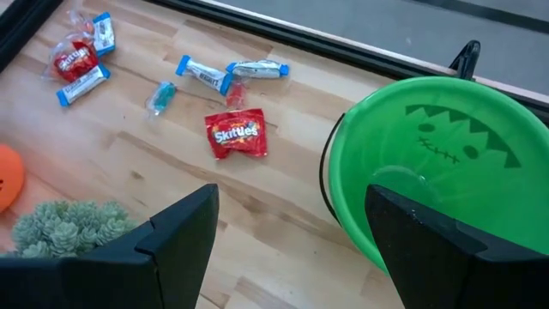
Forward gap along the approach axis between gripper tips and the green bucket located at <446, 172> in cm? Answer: 18.4 cm
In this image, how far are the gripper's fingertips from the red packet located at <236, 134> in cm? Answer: 27.4 cm
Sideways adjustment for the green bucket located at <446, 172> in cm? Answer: 18.1 cm to the right
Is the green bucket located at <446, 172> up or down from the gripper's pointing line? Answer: down
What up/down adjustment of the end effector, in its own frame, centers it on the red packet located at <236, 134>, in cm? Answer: 5.3 cm down
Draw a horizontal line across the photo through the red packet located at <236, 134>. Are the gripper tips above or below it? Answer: below
